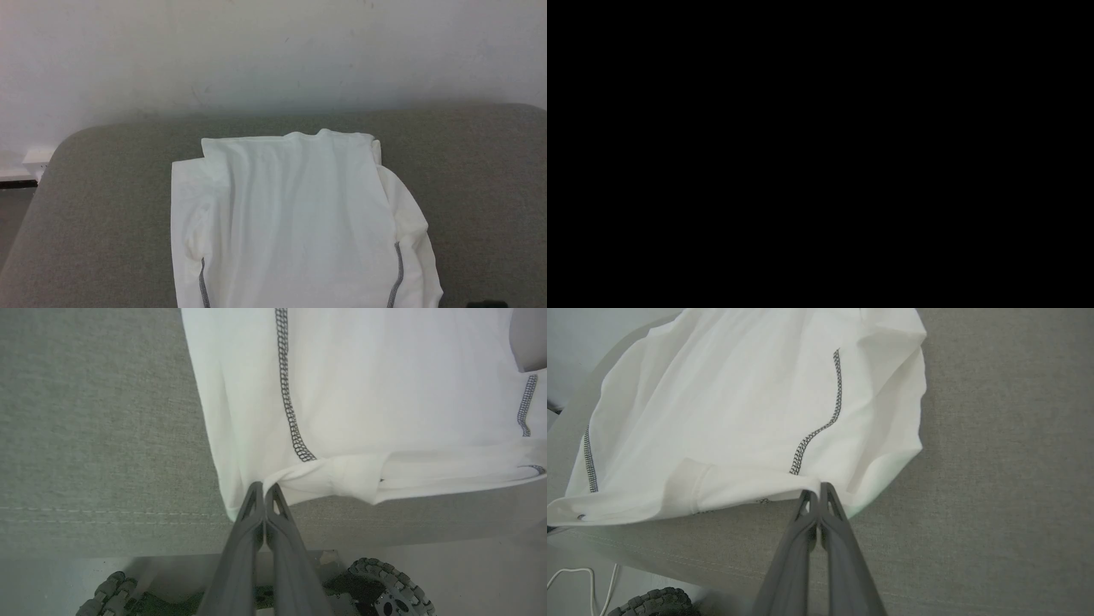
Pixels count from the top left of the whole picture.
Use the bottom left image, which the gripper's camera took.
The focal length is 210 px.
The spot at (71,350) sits 9.3 cm from the camera.
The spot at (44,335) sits 9.8 cm from the camera.
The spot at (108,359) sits 9.9 cm from the camera.
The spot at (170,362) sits 11.0 cm from the camera.
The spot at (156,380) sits 10.4 cm from the camera.
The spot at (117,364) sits 10.0 cm from the camera.
